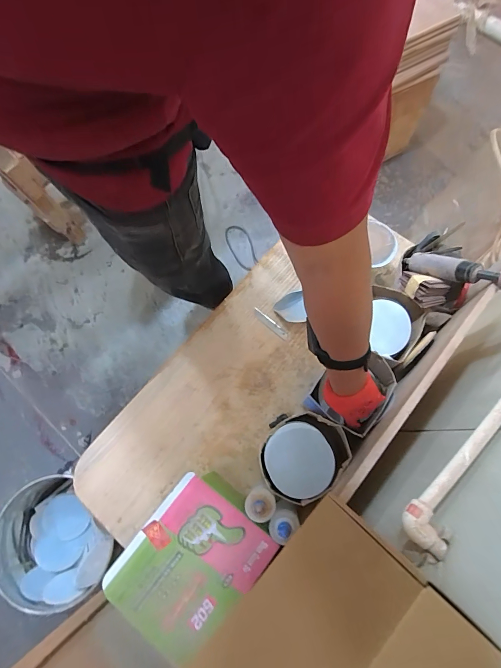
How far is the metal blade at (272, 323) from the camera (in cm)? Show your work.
Endpoints: (253, 308), (287, 338)
Real size ≈ 10.9 cm
Size in pixels = √((287 - 253)² + (338 - 308)²) = 45 px
Focal length ≈ 330 px
Depth = focal length × real size / size in pixels = 330 × 10.9 / 45 = 79.9 cm
